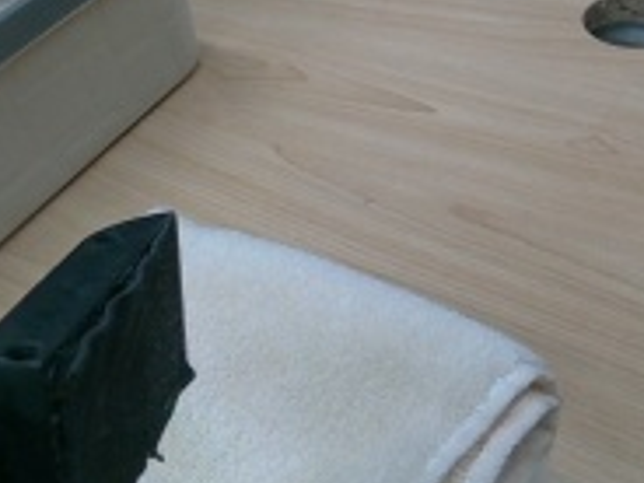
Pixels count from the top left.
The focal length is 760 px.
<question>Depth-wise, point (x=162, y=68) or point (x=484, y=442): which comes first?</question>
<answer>Point (x=484, y=442)</answer>
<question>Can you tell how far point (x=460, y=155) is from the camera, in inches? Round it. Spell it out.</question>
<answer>Thirteen inches</answer>
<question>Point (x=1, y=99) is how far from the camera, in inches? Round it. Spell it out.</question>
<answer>Twelve inches</answer>
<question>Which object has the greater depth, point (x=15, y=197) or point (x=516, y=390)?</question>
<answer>Point (x=15, y=197)</answer>
